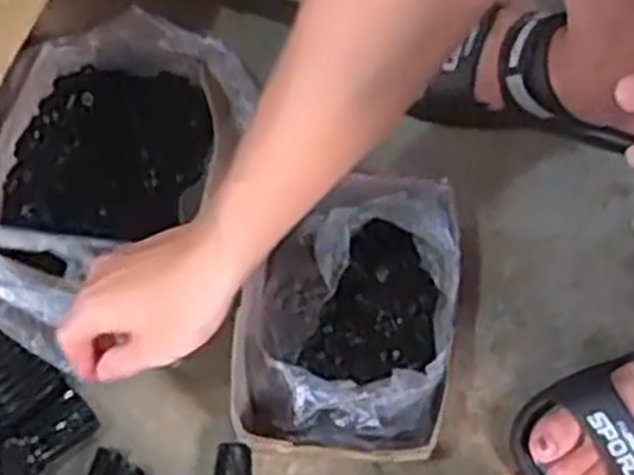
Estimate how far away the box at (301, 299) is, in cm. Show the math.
Opposite edges: (354, 173), (354, 456)
Real size ≈ 20.8 cm
Size in the image = 456 - 173 = 283 px
Focal length ≈ 930 px
Depth = focal length × real size / size in the image = 930 × 20.8 / 283 = 68.4 cm
